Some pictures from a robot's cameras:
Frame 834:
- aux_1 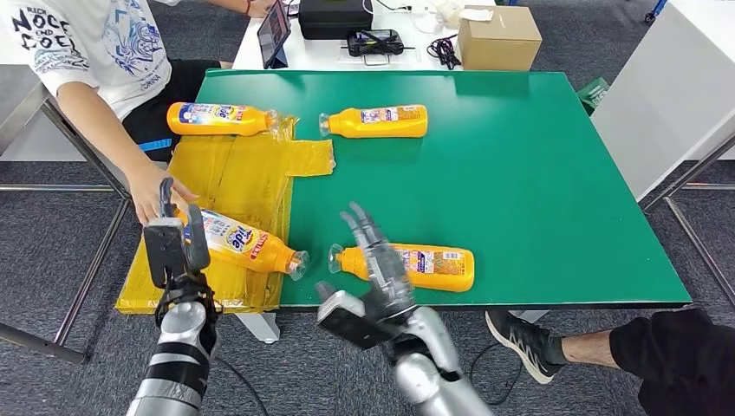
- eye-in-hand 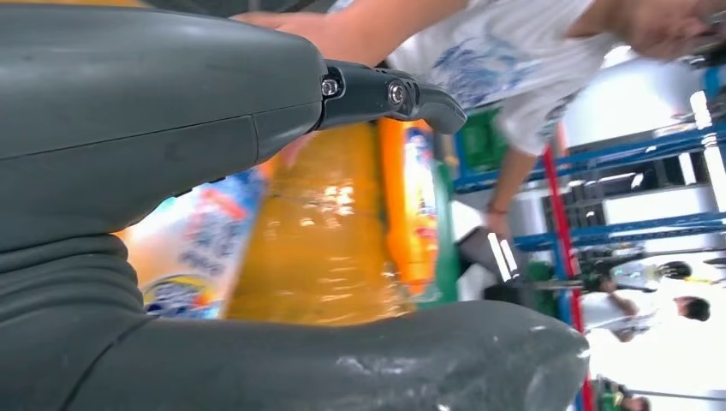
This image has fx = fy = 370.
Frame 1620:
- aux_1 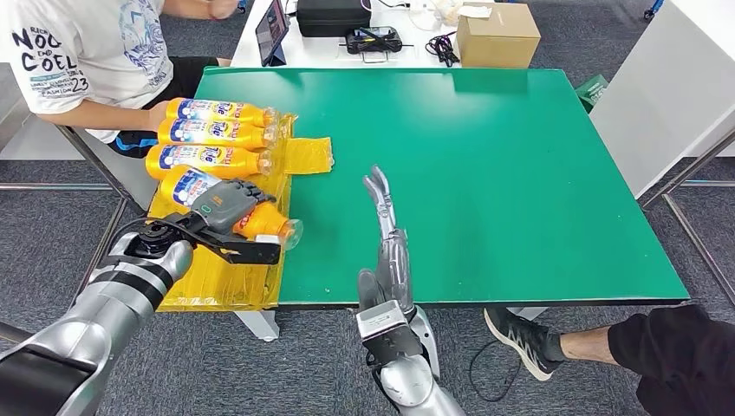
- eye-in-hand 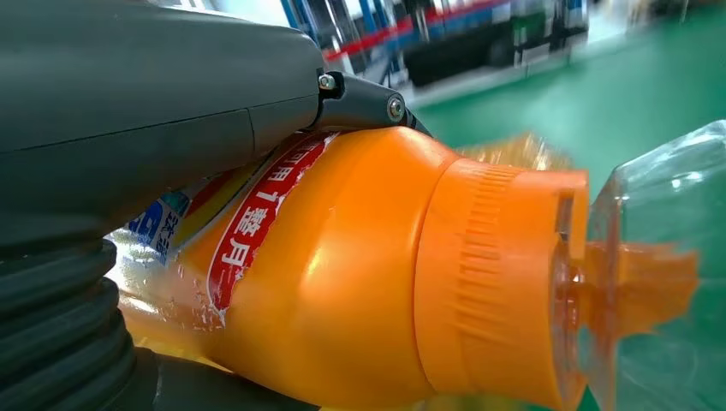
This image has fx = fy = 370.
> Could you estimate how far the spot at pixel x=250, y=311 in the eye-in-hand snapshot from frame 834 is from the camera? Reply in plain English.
The spot at pixel x=250, y=311 in the eye-in-hand snapshot from frame 834 is at a depth of 0.330 m.
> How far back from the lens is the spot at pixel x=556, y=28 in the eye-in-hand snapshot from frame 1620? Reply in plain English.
Relative to the camera, the spot at pixel x=556, y=28 in the eye-in-hand snapshot from frame 1620 sits at a depth of 0.738 m.
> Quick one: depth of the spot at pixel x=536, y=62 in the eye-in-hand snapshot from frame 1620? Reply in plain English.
From the lens, the spot at pixel x=536, y=62 in the eye-in-hand snapshot from frame 1620 is about 0.752 m away.
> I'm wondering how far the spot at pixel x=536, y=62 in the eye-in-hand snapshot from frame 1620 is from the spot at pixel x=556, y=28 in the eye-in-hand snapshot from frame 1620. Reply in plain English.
Going straight from the spot at pixel x=556, y=28 in the eye-in-hand snapshot from frame 1620 to the spot at pixel x=536, y=62 in the eye-in-hand snapshot from frame 1620 covers 0.073 m.
